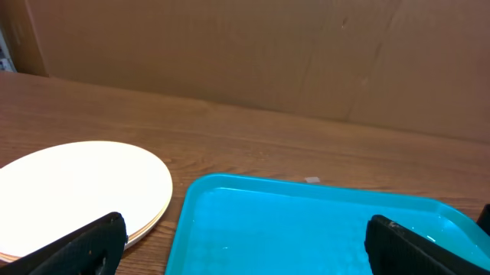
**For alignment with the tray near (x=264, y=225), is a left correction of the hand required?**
No.

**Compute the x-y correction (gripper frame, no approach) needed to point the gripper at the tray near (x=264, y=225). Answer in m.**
0.023 m right, then 0.159 m down.

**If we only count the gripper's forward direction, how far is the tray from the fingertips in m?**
0.156 m.

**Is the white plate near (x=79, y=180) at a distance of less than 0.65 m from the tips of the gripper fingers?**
Yes.

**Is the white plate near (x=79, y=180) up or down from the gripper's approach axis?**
Down.

